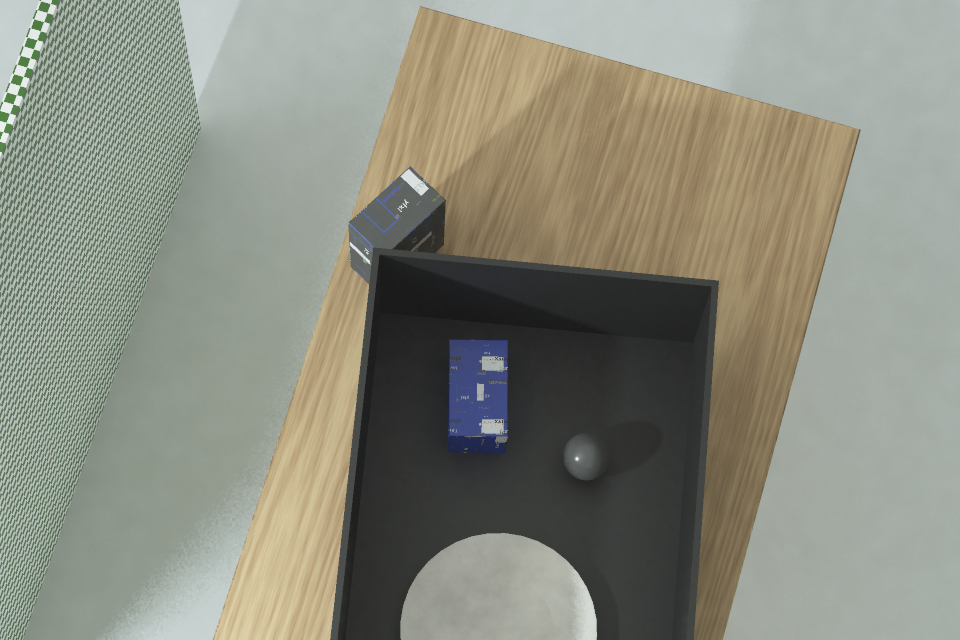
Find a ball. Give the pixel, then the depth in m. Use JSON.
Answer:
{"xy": [586, 456], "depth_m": 3.418}

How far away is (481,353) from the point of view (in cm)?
343.4

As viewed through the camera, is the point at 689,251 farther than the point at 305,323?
No

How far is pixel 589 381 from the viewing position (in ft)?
11.50

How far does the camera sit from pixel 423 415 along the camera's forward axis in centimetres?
348.6

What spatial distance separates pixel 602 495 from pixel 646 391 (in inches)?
5.58

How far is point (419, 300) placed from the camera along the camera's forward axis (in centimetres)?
346.5

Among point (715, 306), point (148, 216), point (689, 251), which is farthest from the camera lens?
point (148, 216)

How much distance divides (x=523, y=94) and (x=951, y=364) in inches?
38.06

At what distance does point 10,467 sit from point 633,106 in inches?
36.08

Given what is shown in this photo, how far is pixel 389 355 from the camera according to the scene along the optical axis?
11.511 ft

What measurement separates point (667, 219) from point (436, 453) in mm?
416

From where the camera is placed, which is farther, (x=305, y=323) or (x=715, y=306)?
(x=305, y=323)

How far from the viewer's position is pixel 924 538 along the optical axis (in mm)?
4173

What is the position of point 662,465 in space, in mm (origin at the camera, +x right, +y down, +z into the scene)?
(220, 175, 3475)

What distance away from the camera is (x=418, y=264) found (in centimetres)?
333.9

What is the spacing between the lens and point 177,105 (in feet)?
13.46

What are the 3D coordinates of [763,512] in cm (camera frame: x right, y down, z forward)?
(41.1, 27.9, 417.8)
